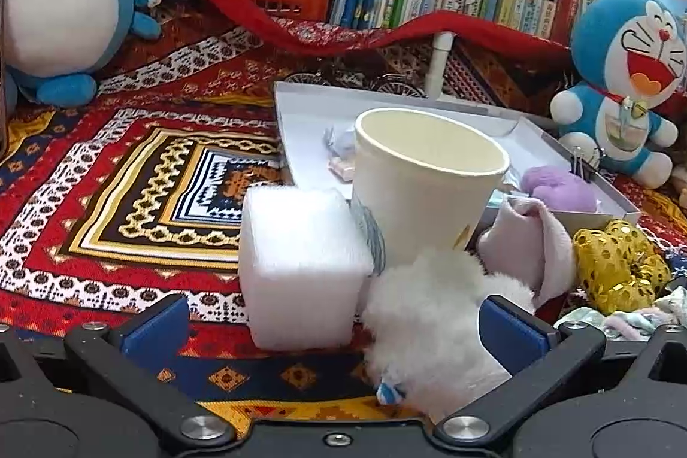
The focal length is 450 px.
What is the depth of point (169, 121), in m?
0.40
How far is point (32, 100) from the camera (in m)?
0.37
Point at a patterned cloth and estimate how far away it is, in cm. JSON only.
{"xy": [41, 196], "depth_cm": 25.5}
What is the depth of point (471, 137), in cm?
22.7
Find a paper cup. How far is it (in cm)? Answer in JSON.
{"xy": [424, 184], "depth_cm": 18.2}
